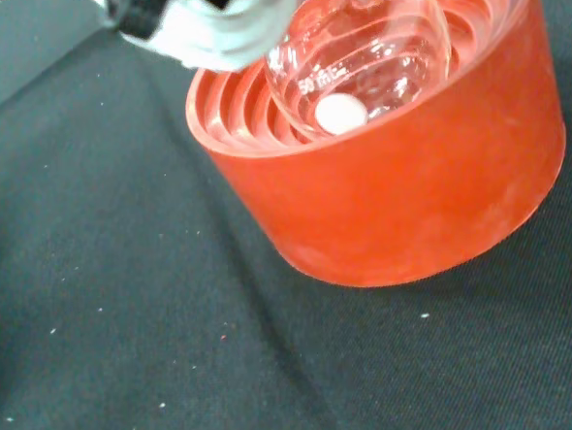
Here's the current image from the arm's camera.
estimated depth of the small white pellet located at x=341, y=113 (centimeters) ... 16
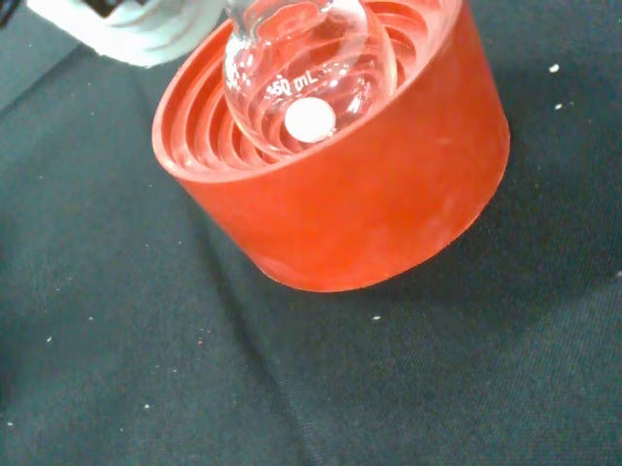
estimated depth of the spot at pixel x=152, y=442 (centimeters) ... 16
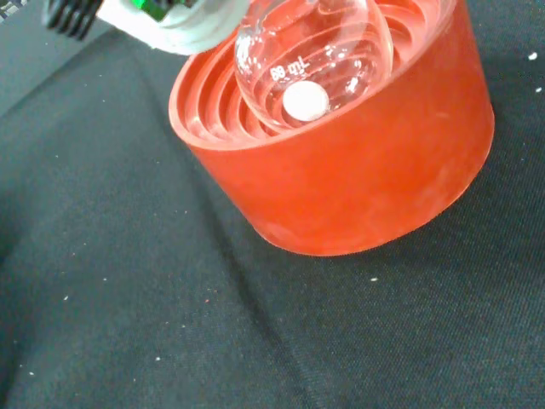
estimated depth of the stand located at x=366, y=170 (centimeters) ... 13
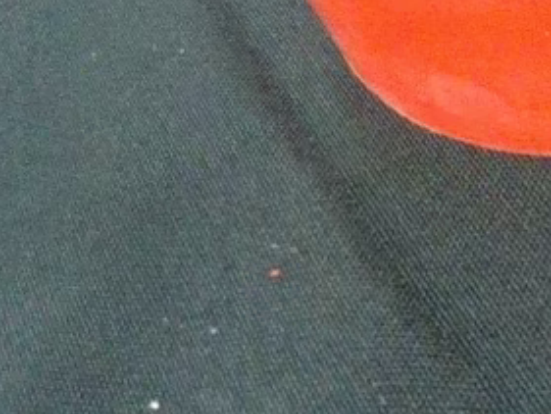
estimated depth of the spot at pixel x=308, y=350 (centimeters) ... 15
